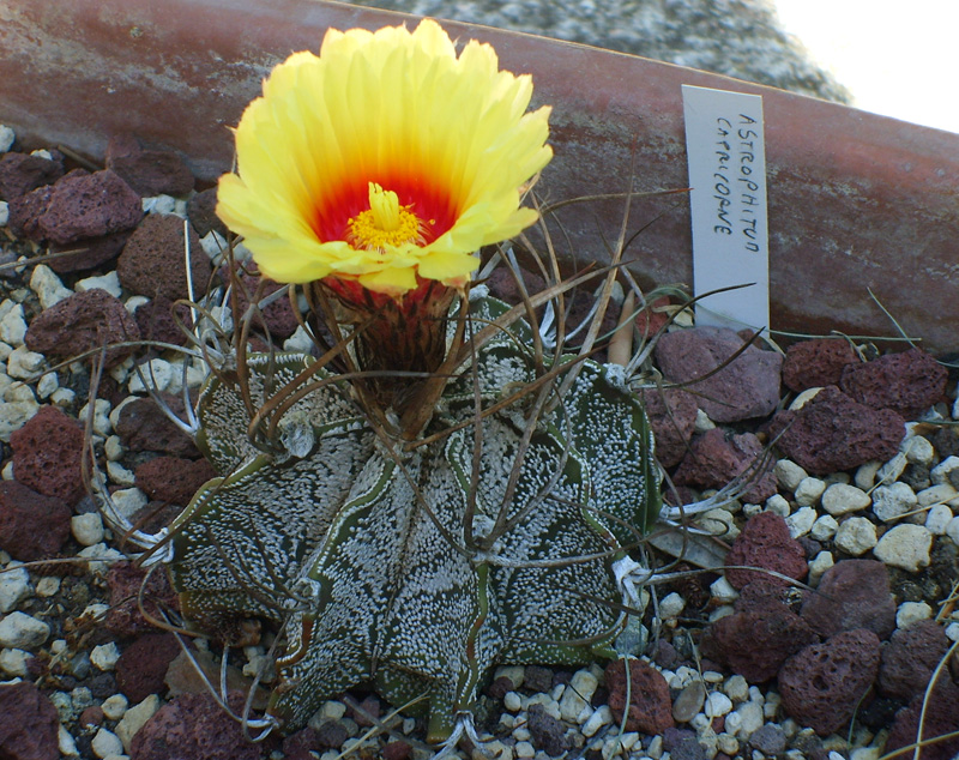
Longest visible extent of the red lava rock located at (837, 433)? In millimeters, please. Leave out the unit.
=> 29
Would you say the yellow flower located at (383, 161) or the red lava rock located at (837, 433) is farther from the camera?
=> red lava rock
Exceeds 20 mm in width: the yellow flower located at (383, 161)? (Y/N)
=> Y.
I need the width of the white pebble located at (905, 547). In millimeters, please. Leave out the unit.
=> 12
